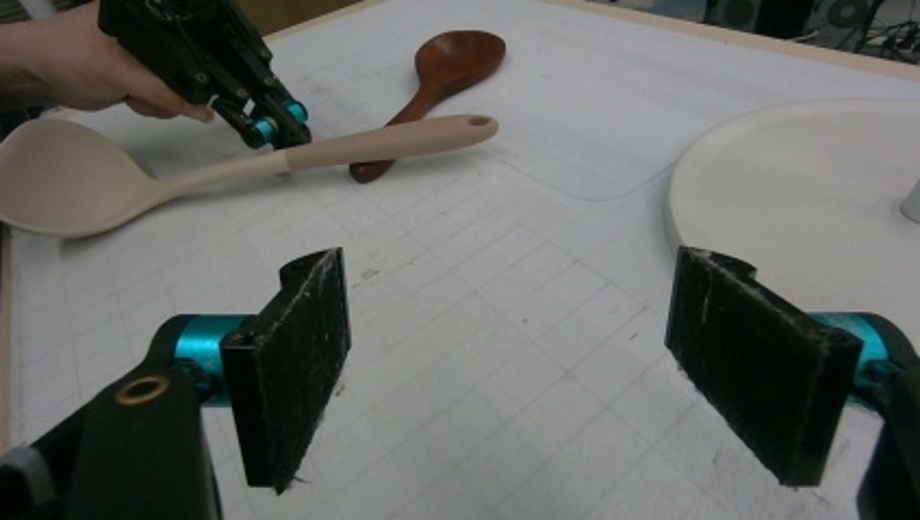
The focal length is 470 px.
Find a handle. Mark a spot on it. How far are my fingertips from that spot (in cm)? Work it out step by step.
Where the fingertips would meet: pixel (498, 286), depth ≈ 11.2 cm
Handle: pixel (439, 135), depth ≈ 28.5 cm
Ahead = object depth − fingertip depth = 28.5 − 11.2 = 17.3 cm
Right of the fingertips ≈ -2.2 cm
Down from the fingertips ≈ -8.1 cm
Distance = √(ahead² + right² + down²) = √(17.3² + (-2.2)² + (-8.1)²) = 19.2 cm
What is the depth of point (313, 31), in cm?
53.9
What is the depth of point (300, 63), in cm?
46.9
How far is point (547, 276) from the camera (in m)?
0.222
